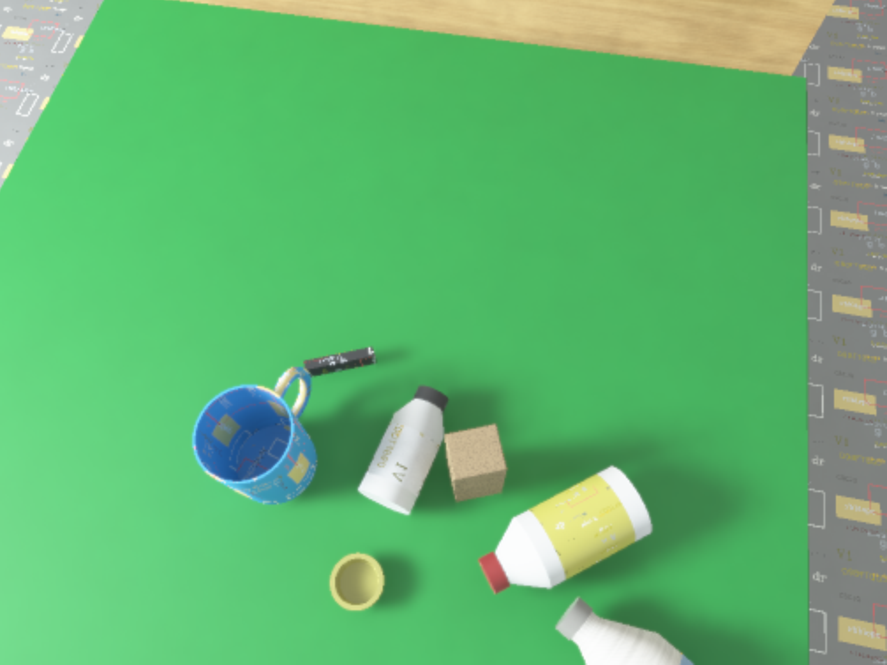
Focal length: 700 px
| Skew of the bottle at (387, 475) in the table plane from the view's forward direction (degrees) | 28 |
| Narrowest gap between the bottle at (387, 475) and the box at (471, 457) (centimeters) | 1.0 |
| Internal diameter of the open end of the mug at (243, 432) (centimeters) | 7.5 |
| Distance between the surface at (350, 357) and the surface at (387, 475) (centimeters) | 12.6 |
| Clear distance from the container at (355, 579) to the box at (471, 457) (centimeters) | 8.3 |
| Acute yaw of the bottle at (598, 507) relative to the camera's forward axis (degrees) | 67 |
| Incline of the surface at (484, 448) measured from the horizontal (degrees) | 0 |
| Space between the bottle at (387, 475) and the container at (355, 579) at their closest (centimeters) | 4.4 |
